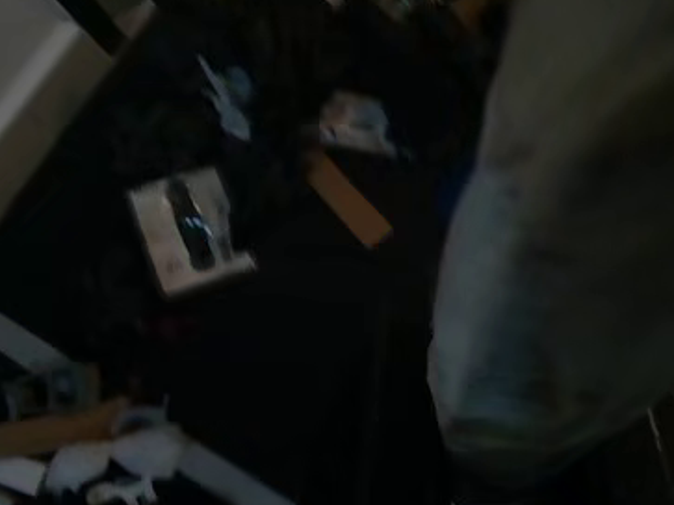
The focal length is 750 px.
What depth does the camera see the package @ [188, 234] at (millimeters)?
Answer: 700
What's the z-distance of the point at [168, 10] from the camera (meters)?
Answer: 0.630
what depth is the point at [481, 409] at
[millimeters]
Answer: 64
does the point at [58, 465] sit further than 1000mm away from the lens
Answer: no
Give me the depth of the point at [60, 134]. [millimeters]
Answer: 730
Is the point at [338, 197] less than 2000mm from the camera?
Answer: yes
